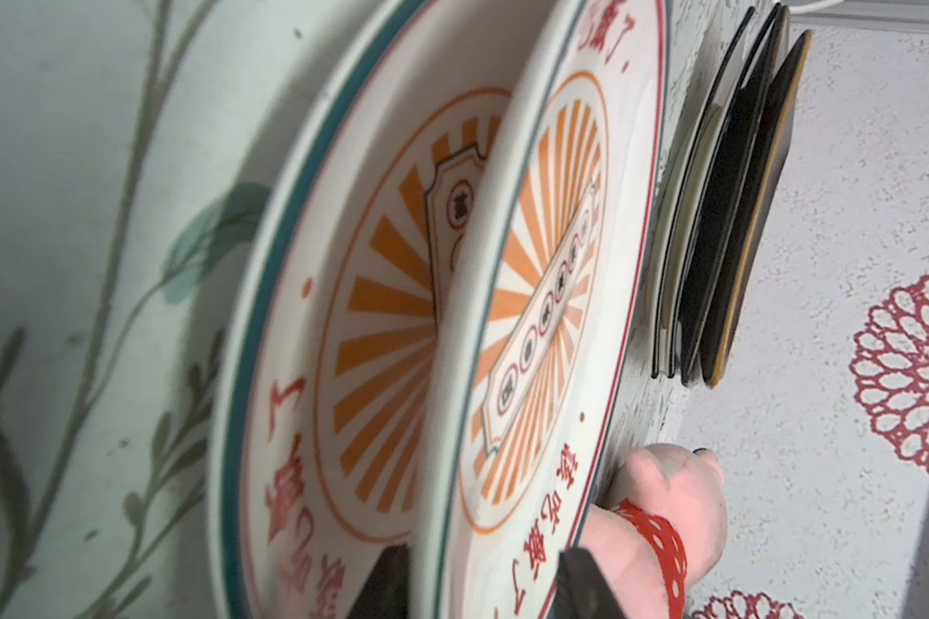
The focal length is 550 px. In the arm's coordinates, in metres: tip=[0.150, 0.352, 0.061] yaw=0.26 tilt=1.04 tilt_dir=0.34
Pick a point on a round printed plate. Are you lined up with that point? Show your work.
Round printed plate: pixel (322, 444)
Going straight down, the gripper lands at: (343, 504)
Gap right in the picture ~ -0.003 m
Gap up in the picture ~ 0.015 m
Picture right, in the arm's axes = (cos(yaw), sin(yaw)) = (cos(0.26), sin(0.26)) = (0.966, 0.257)
Picture up, in the arm's axes = (-sin(yaw), cos(yaw)) = (-0.257, 0.966)
Move = gap right * picture right + gap up * picture up = -0.003 * (0.966, 0.257) + 0.015 * (-0.257, 0.966) = (-0.007, 0.014) m
New position = tip + move = (0.150, 0.352) + (-0.007, 0.014) = (0.143, 0.366) m
Distance to move = sqrt((-0.007)**2 + 0.014**2) = 0.016 m
Lined up (within 0.02 m)? 0.016 < 0.02, so yes
